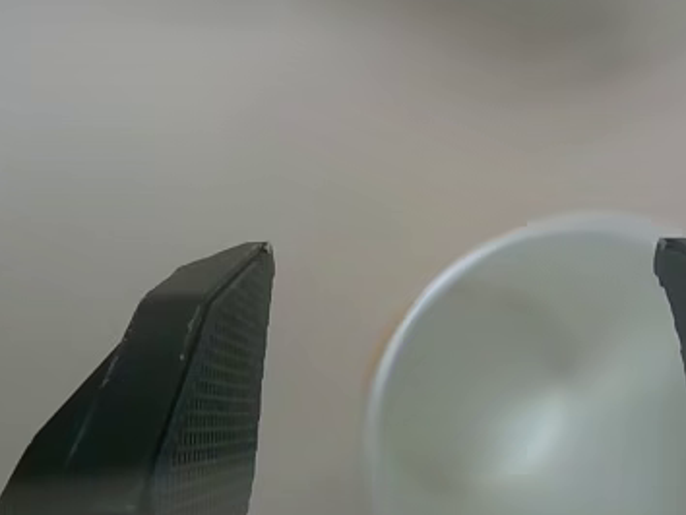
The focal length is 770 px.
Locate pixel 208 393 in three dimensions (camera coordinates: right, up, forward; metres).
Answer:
(-0.013, -0.013, 0.075)

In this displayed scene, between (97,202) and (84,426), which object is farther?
(97,202)

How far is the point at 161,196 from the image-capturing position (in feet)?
0.66

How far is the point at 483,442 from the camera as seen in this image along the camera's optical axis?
7.93 inches

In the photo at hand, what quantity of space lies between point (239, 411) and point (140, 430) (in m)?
0.02

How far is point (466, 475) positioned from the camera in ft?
0.65

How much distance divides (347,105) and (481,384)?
0.269ft

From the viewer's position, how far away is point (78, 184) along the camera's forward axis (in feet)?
0.65

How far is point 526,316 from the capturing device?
0.20 m

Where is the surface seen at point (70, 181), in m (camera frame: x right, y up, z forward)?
(-0.069, 0.020, 0.199)

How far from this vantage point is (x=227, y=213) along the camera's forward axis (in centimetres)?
20.2

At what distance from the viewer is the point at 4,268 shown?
7.78 inches

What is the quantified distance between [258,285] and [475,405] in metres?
0.12

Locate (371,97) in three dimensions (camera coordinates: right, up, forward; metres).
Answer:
(0.008, 0.043, 0.204)

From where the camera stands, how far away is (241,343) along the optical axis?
0.09 m

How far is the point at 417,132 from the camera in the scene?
20.6cm

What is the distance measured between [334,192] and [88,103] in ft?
0.22

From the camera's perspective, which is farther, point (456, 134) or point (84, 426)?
point (456, 134)

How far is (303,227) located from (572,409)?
3.42 inches
